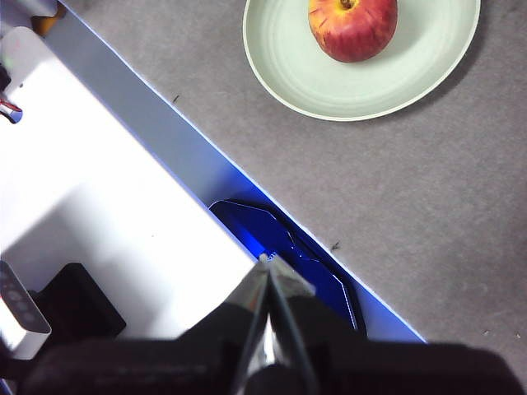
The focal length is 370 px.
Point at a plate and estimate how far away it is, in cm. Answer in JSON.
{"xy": [324, 88], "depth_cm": 35.1}
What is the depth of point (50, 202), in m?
0.410
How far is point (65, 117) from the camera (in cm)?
42.5
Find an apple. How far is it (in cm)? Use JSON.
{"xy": [352, 30], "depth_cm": 29.4}
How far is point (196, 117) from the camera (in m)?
0.382
